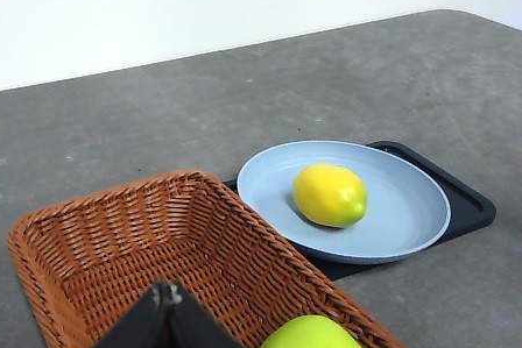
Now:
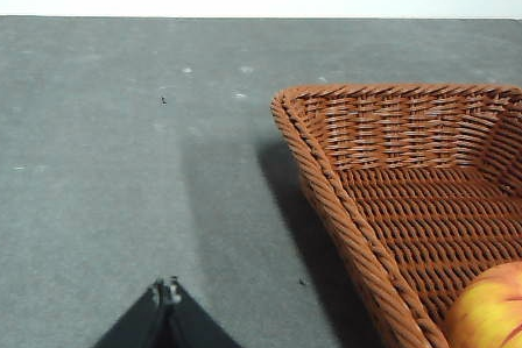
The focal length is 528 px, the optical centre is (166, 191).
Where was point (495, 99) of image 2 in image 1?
[186, 182]
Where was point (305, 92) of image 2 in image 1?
[38, 217]
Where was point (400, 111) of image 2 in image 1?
[119, 209]
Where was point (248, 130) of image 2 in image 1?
[6, 239]
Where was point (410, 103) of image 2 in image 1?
[125, 201]
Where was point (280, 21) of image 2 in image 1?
[28, 90]
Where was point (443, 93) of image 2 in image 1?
[147, 187]
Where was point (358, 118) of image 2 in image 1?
[87, 224]
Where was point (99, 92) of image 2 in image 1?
out of view
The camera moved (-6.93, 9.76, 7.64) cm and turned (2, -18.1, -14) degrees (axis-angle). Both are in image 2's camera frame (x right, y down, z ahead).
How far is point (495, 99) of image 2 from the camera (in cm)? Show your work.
Match in image 1: (186, 182)
Lens distortion: small
Without the rotation = (186, 182) rotated by (-2, 18.1, 14) degrees = (359, 227)
Shift in x = 359 - 495 = -136 px
Pixels from centre = 359 - 166 = 193 px
Depth = (focal length · move right - pixels from centre · move ahead) / shift = (528 · (-6.93) - 193 · 7.64) / (-136) = (-3659.04 - 1474.52) / (-136) = -5133.56 / (-136) = 37.7 cm
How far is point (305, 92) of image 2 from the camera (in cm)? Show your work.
Match in image 1: (38, 217)
Lens distortion: small
Without the rotation = (38, 217) rotated by (-2, 18.1, 14) degrees = (201, 224)
Shift in y = 224 - 92 = 132 px
Pixels from centre = 224 - 191 = 33 px
Depth = (focal length · move down - pixels from centre · move ahead) / shift = (528 · 9.76 - 33 · 7.64) / 132 = (5153.28 - 252.12) / 132 = 4901.16 / 132 = 37.1 cm
